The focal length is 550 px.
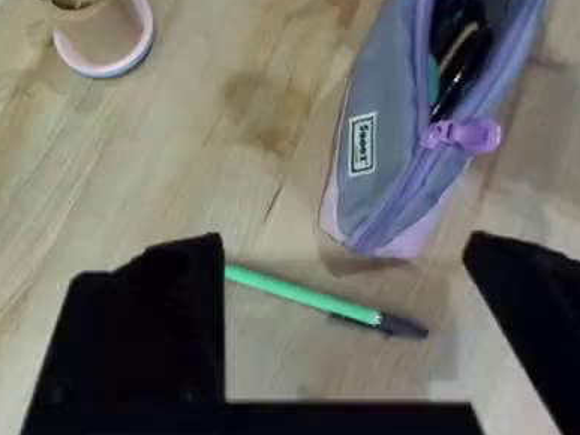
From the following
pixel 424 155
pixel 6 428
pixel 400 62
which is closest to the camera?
pixel 424 155

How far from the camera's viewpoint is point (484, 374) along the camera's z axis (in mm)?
379

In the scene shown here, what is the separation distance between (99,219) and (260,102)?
15.0cm

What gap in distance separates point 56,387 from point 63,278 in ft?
1.007

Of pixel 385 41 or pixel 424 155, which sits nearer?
pixel 424 155

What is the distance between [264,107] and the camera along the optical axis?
1.366 feet

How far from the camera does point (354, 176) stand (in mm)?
355

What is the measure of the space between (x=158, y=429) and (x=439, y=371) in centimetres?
32.0

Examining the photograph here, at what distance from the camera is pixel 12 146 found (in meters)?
0.403

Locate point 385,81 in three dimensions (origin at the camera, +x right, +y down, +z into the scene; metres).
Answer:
(0.058, -0.084, 0.345)

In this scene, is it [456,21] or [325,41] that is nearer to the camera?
[456,21]

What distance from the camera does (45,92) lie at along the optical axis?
1.357 feet

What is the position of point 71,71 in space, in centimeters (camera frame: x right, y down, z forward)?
(-17.5, -11.7, 41.8)

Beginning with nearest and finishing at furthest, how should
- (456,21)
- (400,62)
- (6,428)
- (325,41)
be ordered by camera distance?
(400,62) < (6,428) < (456,21) < (325,41)

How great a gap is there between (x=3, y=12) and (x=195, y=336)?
42.9 centimetres

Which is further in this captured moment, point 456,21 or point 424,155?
point 456,21

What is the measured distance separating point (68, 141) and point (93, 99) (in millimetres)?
39

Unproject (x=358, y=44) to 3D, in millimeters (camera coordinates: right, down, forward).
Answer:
(52, -134, 430)

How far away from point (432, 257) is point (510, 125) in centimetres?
11.5

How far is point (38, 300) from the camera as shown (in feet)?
1.241

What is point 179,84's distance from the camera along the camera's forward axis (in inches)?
16.48

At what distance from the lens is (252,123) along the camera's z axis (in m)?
0.413

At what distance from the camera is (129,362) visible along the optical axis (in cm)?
10.7
